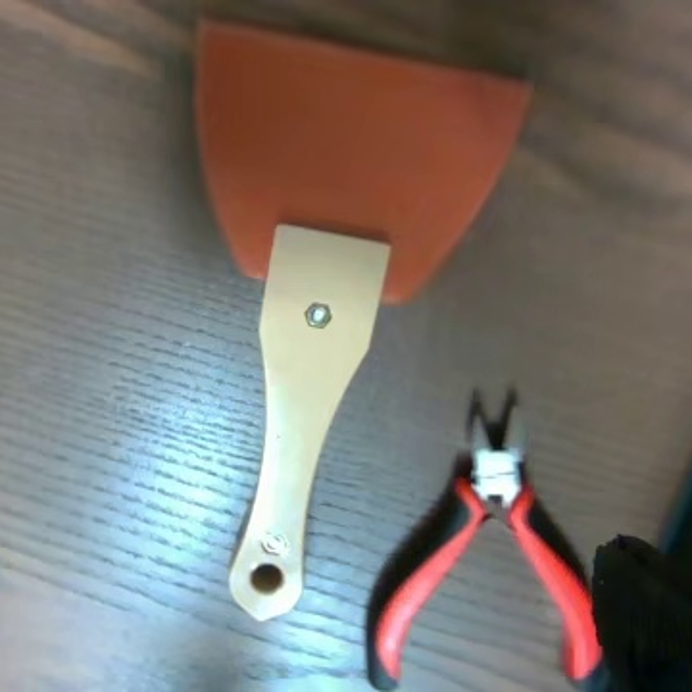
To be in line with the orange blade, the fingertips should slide 0.7 in right.
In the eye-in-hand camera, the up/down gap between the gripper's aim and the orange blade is 1.9 in up.
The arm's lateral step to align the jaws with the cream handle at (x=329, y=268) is 0.4 in right.
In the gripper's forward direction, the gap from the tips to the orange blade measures 4.5 in.
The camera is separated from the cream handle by 7.0 in.
